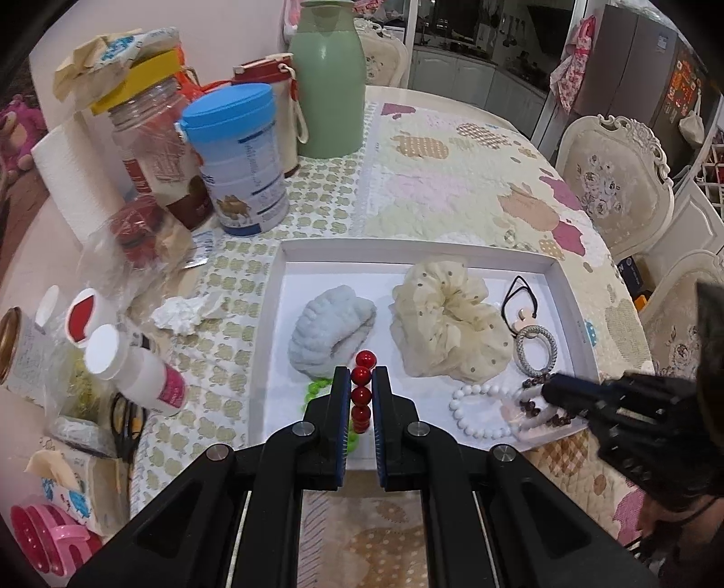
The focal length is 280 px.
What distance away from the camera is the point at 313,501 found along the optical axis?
184 millimetres

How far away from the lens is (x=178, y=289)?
0.280m

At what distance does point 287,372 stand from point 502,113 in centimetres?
314.4

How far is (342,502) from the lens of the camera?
0.185m

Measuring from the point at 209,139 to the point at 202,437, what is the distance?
11.00 inches

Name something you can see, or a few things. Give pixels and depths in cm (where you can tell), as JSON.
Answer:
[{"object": "blue-lidded tin", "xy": [238, 163], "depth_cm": 23.8}, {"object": "cream scrunchie", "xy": [446, 326], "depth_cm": 23.3}, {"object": "red bead bracelet", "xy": [362, 394]}, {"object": "green thermos", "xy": [328, 82], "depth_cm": 30.9}, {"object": "blue scrunchie", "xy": [333, 335], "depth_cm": 21.3}, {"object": "white tray", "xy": [407, 251], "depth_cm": 29.5}]

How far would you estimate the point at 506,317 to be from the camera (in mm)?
276

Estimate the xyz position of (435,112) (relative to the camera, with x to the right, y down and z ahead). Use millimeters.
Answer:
(190, -495, 580)

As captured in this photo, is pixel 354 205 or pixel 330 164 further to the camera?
pixel 330 164

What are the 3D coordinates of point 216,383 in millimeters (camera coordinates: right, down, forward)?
(-138, 75, 229)

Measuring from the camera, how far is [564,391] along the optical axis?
144 mm

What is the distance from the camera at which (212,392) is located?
0.225 m

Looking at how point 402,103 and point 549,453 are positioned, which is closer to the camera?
point 549,453

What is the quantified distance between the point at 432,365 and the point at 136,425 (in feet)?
0.992

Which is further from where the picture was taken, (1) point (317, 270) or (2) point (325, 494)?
(1) point (317, 270)

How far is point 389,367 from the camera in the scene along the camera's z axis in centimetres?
24.5

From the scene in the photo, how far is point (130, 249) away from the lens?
23.5 centimetres

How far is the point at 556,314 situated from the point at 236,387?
365mm
